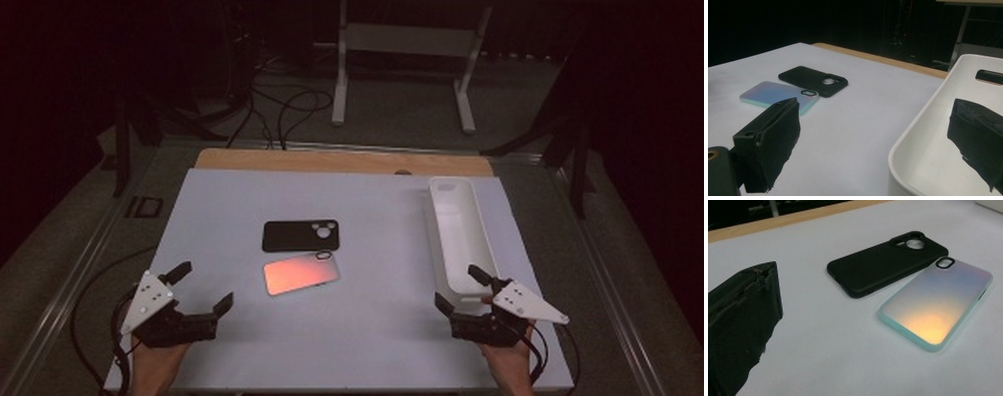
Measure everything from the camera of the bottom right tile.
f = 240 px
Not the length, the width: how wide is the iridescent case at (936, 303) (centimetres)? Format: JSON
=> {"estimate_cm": 7.2}
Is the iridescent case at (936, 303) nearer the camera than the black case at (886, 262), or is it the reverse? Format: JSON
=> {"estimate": "iridescent case"}
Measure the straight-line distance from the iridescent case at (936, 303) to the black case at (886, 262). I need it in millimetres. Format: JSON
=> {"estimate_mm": 89}
